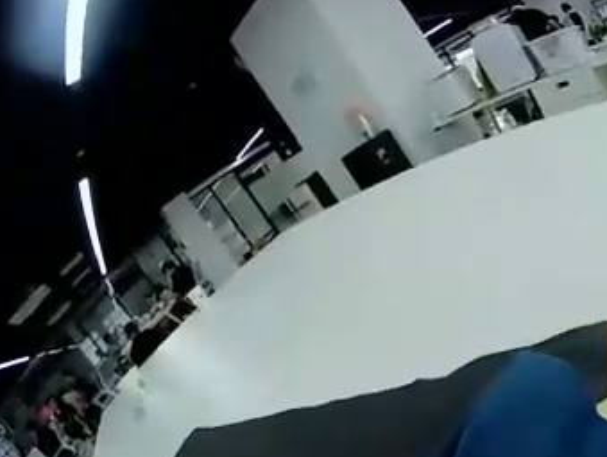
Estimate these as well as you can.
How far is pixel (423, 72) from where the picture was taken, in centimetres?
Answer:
267.3 centimetres.
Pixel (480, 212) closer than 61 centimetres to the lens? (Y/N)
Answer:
Y.
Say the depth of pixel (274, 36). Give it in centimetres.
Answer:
275.8 centimetres.
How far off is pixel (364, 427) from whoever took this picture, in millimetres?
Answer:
219 millimetres.
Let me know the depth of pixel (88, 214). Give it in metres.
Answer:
4.492 metres.
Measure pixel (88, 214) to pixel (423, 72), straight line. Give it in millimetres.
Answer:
4251 millimetres.
